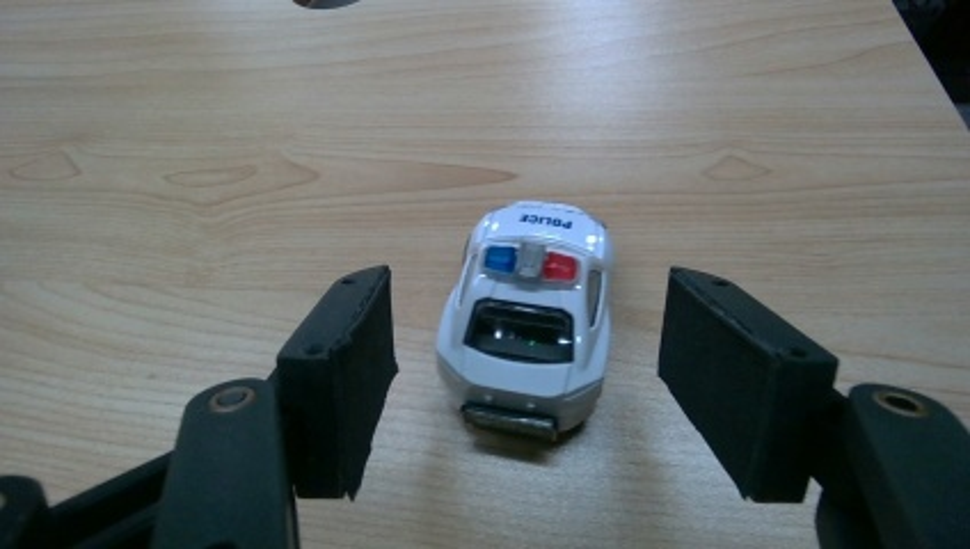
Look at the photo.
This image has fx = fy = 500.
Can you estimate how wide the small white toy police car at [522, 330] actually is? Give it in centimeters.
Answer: around 4.0 cm
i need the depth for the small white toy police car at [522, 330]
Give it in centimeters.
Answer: around 11.2 cm
